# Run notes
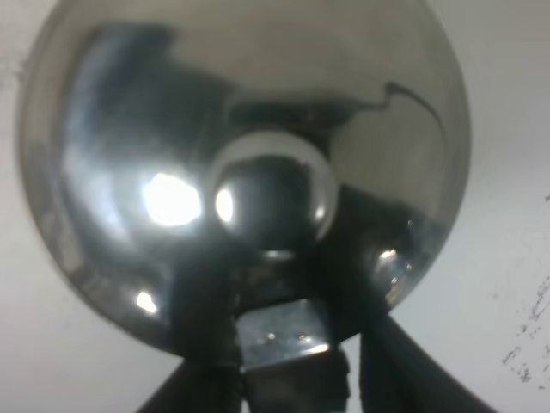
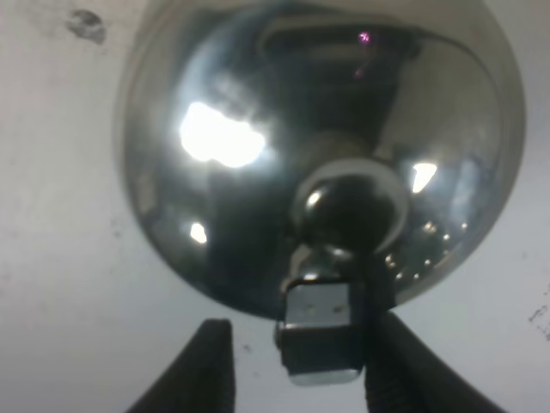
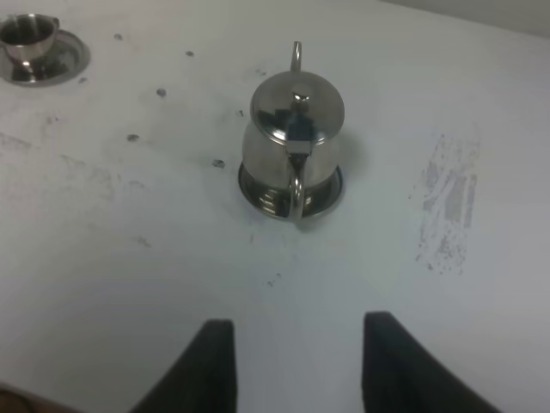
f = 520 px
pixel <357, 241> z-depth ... 17 in.
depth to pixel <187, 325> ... 15 in.
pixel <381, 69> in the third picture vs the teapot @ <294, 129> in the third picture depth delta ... 8 in.
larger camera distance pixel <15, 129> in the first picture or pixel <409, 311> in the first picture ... Pixel <409, 311> in the first picture.
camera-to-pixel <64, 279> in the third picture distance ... 16 in.
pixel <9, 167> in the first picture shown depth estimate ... 7 in.
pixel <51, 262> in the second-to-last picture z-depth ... 8 in.
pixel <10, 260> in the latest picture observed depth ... 16 in.
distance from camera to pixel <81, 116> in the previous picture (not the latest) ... 7 in.
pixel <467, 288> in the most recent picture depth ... 16 in.
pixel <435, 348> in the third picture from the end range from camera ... 8 in.
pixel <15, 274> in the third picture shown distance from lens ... 16 in.
